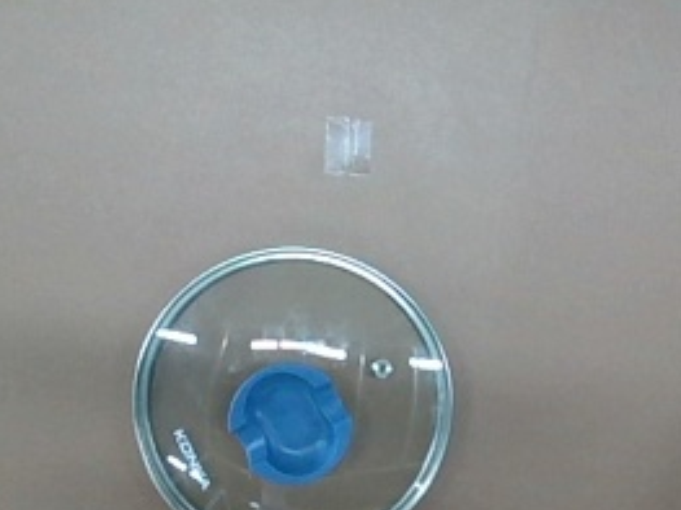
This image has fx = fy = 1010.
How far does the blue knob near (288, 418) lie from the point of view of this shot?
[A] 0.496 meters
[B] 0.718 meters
[A]

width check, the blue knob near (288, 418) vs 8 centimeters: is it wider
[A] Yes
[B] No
[B]

